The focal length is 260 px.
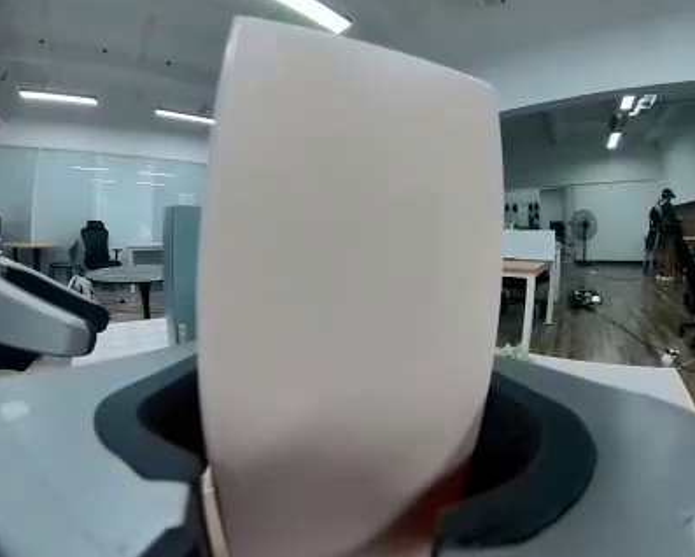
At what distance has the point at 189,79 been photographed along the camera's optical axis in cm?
318.4

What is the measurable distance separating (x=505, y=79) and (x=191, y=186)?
5.343 m

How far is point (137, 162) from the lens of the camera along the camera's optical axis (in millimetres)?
3714

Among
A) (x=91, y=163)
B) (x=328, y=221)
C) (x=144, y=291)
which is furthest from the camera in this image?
(x=91, y=163)

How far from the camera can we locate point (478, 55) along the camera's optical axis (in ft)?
6.213

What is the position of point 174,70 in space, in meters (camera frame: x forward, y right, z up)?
(2.914, -2.846, 3.206)

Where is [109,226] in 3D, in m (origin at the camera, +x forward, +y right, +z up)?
(3.651, -4.218, 0.698)

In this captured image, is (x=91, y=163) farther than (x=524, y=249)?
Yes

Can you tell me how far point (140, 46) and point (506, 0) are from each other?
4.747 metres

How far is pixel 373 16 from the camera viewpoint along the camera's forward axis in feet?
6.950

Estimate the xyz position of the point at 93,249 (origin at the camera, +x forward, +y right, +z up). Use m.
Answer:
(3.259, -4.079, 0.241)

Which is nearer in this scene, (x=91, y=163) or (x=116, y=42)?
(x=116, y=42)

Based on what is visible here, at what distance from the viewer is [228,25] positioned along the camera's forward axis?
86.40 inches

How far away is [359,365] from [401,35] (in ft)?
12.366

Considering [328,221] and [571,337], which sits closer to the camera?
[328,221]

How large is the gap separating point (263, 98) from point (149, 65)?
16.814 feet

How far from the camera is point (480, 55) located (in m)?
1.883

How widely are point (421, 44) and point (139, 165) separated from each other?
5.051 meters

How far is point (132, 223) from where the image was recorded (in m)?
3.918

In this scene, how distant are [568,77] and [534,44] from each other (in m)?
0.465

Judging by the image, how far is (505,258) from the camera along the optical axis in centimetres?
211.7

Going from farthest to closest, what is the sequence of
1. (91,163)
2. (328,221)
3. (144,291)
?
(91,163), (144,291), (328,221)

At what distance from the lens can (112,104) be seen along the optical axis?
3073 mm
